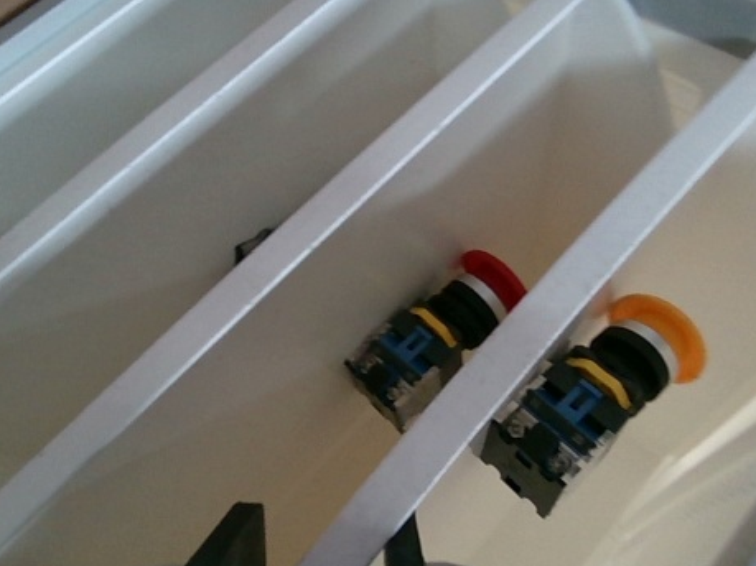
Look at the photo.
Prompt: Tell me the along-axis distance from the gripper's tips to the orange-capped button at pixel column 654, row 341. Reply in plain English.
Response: The remaining forward travel before the fingers are even with the orange-capped button at pixel column 654, row 341 is 5.4 centimetres.

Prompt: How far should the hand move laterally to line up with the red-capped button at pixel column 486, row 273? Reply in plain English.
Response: Laterally, the red-capped button at pixel column 486, row 273 lies away from the gripper tips by 6.2 centimetres right.

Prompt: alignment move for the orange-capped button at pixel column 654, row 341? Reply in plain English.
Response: Relative to where the gripper currently aims, the orange-capped button at pixel column 654, row 341 lies 11.0 centimetres right and 4.2 centimetres up.

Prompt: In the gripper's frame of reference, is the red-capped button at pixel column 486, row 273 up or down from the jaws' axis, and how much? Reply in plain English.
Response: The gripper's vertical error to the red-capped button at pixel column 486, row 273, expressed in its own frame, is 6.2 centimetres up.

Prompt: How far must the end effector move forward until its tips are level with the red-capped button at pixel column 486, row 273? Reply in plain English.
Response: In the pointing direction, the distance still to close between the jaws and the red-capped button at pixel column 486, row 273 is 10.3 centimetres.

